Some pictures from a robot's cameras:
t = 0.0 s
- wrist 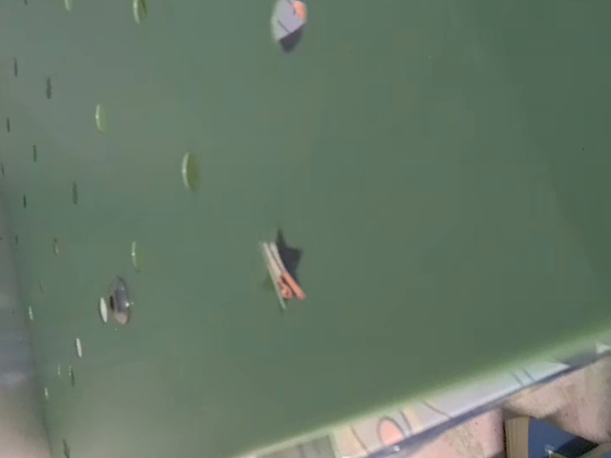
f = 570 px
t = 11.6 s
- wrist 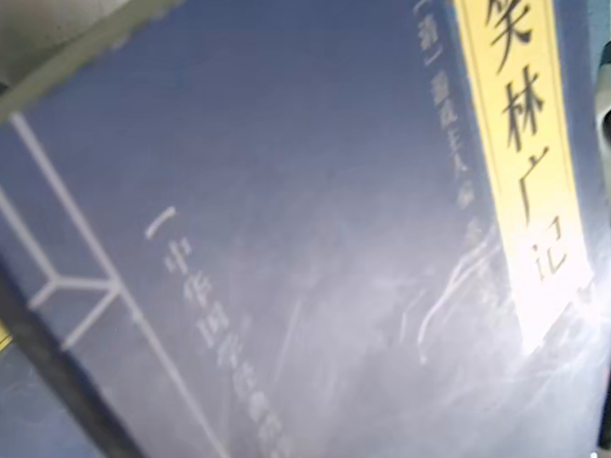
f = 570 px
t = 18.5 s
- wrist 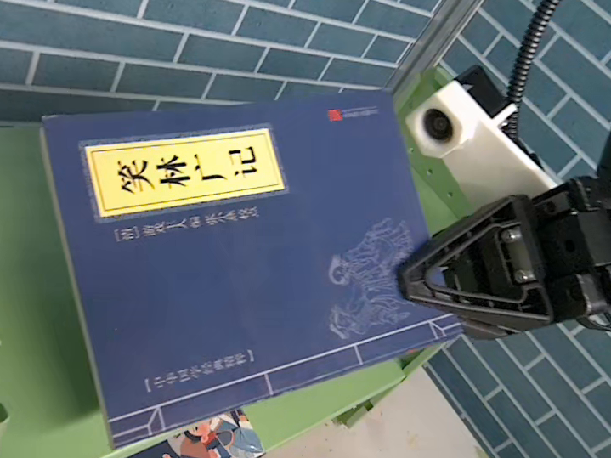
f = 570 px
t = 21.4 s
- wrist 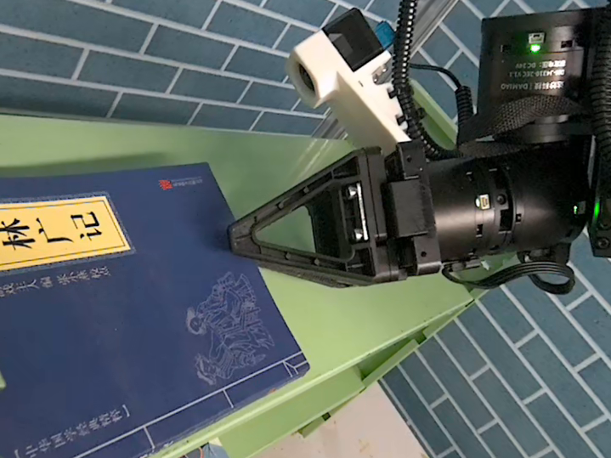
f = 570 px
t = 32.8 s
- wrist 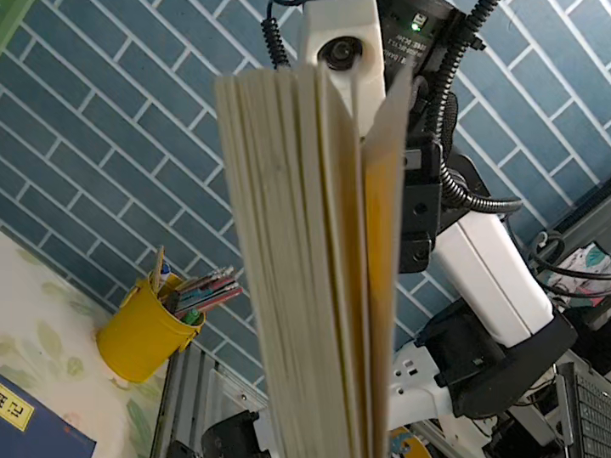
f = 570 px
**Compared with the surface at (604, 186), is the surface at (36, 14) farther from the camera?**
no

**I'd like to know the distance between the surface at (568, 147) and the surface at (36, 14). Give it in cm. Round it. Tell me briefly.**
Estimated: 72 cm.

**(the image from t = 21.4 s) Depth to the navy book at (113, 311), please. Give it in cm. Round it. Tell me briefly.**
The depth is 24 cm.

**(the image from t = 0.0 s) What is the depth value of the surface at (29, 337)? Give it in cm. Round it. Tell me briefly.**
Estimated at 22 cm.

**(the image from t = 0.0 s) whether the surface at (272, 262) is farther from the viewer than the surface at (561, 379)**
no

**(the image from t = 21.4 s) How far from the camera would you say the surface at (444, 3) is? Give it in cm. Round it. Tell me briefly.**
Around 84 cm.

